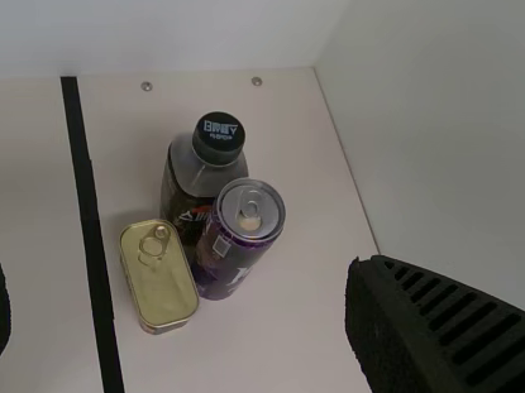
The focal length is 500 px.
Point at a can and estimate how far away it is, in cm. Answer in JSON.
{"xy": [247, 217], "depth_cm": 37.8}
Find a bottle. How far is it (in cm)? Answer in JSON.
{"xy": [205, 161], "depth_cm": 39.4}
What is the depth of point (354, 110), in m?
0.583
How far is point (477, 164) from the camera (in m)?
0.419
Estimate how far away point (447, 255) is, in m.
0.469
